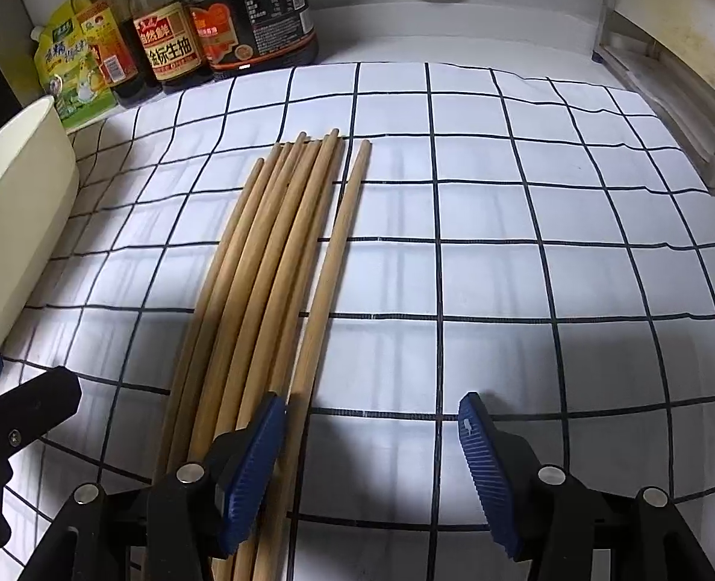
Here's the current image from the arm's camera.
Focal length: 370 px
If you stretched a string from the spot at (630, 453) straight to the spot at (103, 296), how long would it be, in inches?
10.2 inches or so.
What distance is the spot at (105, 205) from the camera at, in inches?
I'd say 8.6 inches.
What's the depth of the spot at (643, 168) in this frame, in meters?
Approximately 0.164 meters.
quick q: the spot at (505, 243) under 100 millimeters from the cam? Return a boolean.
False
